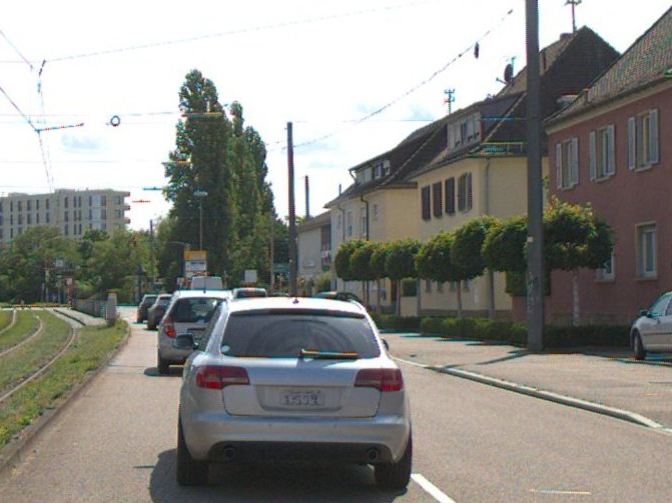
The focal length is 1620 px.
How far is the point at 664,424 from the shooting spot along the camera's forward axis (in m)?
19.6

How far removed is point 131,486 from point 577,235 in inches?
1256

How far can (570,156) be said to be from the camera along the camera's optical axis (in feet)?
175

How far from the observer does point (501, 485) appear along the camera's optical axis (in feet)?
42.7

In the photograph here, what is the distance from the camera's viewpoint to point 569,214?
43649 mm

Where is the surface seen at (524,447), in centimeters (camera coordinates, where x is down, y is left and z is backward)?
(188, -188, -1633)

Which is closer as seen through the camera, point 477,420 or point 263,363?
point 263,363

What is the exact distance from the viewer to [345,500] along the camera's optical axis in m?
12.0

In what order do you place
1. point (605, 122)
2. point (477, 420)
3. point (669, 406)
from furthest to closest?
point (605, 122) → point (669, 406) → point (477, 420)

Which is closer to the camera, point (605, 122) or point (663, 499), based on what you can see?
point (663, 499)

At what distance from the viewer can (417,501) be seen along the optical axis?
12.0m

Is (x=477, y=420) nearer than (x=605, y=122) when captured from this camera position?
Yes

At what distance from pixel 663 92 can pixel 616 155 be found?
4.24m

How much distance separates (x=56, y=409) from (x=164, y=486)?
22.0 ft

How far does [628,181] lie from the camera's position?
4671 centimetres

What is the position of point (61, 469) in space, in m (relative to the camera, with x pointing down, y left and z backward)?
(1.78, 2.36, -13.73)

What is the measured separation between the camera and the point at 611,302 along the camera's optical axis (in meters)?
48.2

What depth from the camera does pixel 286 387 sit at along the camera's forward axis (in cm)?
1168

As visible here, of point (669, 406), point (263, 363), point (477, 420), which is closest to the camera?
point (263, 363)

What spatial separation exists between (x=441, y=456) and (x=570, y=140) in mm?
38797

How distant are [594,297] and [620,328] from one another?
307 inches

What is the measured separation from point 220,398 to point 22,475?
8.42 feet

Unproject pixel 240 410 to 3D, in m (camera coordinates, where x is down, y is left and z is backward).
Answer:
(1.10, 0.69, -11.65)
